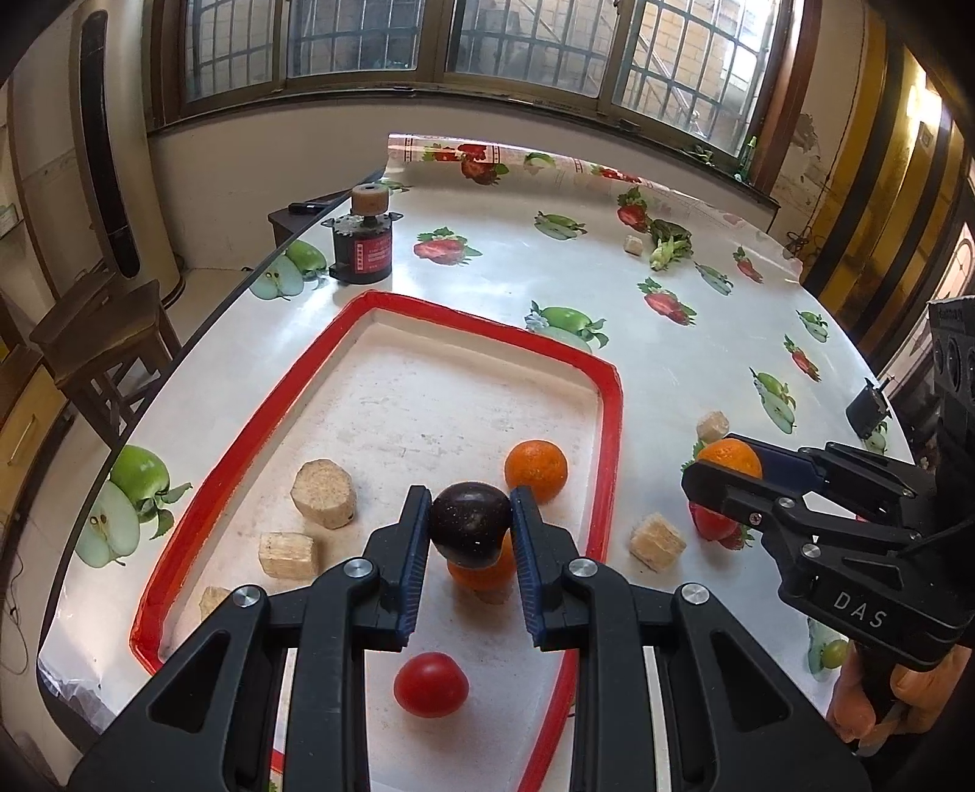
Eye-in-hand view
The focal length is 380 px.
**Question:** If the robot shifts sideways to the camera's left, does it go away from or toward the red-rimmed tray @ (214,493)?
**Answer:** Toward.

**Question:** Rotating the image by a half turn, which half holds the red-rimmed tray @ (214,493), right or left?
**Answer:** Right.

